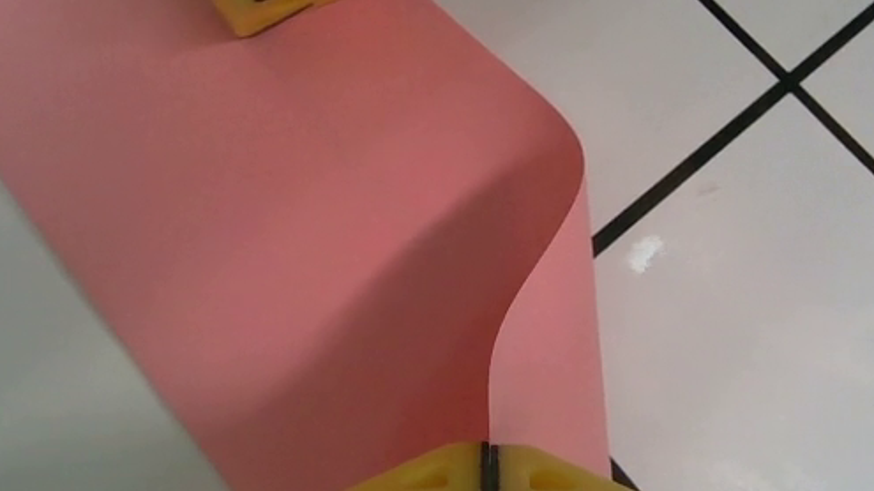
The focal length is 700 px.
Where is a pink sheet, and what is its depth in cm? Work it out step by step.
Pixel: (320, 218)
Endpoints: (128, 346), (505, 69)
Apparent span = sqrt((505 - 128)**2 + (346 - 69)**2) = 468 px
Actual span ~ 9.8 cm
Depth = focal length * actual span / apparent span = 700 * 9.8 / 468 = 14.7 cm
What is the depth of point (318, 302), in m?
0.138
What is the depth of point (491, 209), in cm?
15.0
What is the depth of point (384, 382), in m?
0.135
